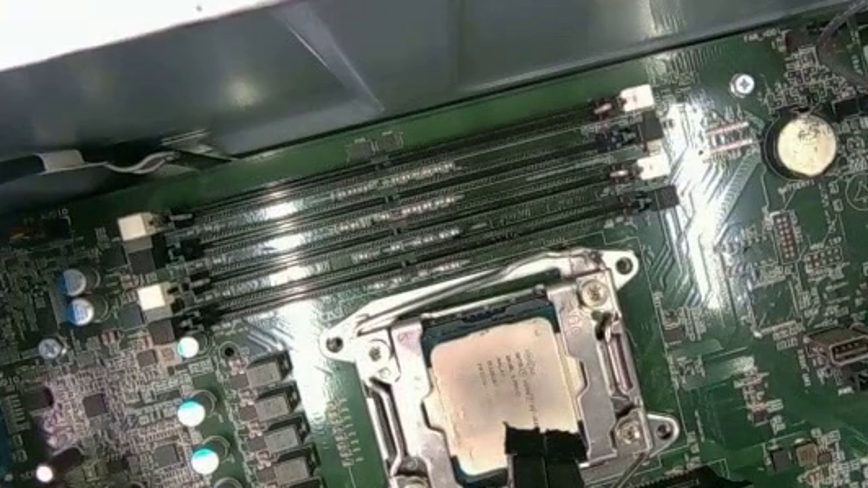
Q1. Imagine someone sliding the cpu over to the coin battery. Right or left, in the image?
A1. Right

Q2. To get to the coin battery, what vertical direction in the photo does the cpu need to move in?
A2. Up

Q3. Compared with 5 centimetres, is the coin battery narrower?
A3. Yep

